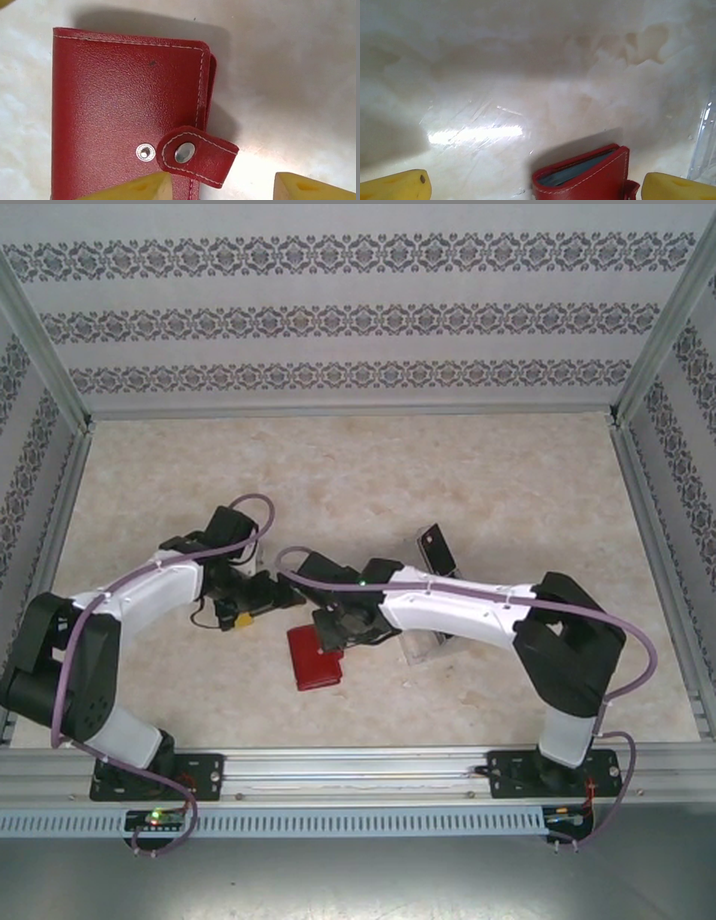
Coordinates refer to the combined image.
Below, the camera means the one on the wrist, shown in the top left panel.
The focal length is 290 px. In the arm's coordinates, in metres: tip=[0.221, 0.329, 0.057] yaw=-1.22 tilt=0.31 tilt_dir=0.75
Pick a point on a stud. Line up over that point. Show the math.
Stud: pixel (144, 152)
Where the gripper would land: (232, 143)
Gap right in the picture ≈ -0.040 m
Gap up in the picture ≈ -0.004 m
Picture right, in the arm's axes = (cos(yaw), sin(yaw)) = (cos(-1.22), sin(-1.22)) = (0.344, -0.939)
Picture up, in the arm's axes = (-sin(yaw), cos(yaw)) = (0.939, 0.344)
Move = gap right × picture right + gap up × picture up = -0.040 × (0.344, -0.939) + (-0.004) × (0.939, 0.344) = (-0.018, 0.036) m
Target = tip + move = (0.221, 0.329) + (-0.018, 0.036) = (0.203, 0.365) m
Distance to move = √((-0.018)² + 0.036²) = 0.040 m
Lined up already (within 0.02 m)? 0.040 ≥ 0.02, so no
